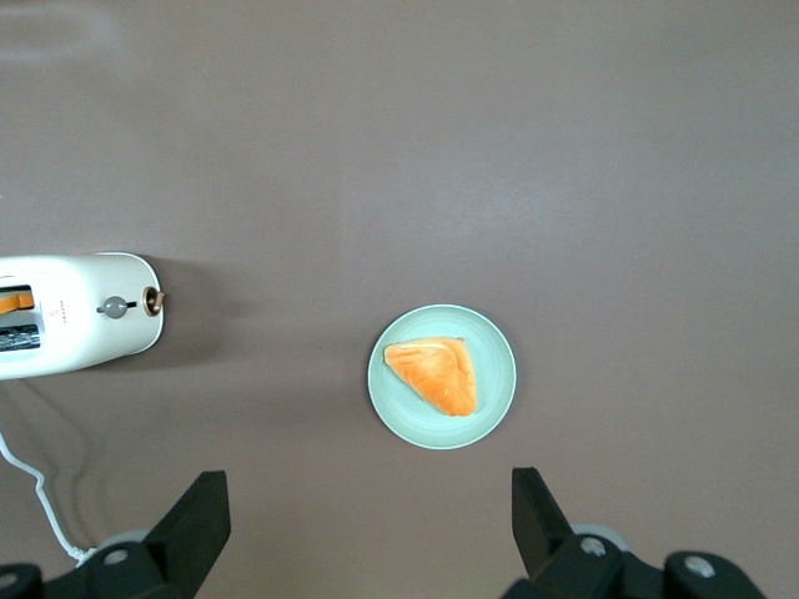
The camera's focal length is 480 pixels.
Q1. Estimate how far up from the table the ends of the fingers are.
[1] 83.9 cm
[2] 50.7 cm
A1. 2

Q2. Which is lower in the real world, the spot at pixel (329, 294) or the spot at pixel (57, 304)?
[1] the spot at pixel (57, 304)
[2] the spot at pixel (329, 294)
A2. 2

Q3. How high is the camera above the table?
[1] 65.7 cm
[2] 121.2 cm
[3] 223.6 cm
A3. 1

